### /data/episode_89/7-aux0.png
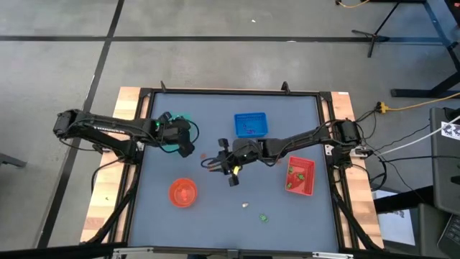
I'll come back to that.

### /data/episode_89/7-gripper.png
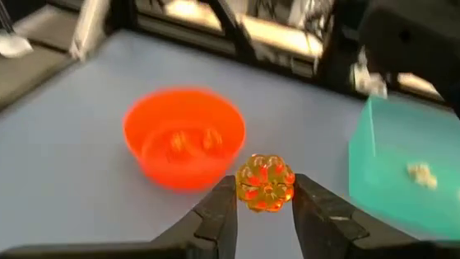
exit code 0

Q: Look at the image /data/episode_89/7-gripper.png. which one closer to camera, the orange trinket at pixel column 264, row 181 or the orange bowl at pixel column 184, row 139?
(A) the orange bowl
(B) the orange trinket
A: B
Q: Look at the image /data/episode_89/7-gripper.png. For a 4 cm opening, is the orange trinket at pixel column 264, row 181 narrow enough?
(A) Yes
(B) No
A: A
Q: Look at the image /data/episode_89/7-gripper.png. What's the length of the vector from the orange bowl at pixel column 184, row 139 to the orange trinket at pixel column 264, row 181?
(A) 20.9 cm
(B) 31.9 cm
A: A
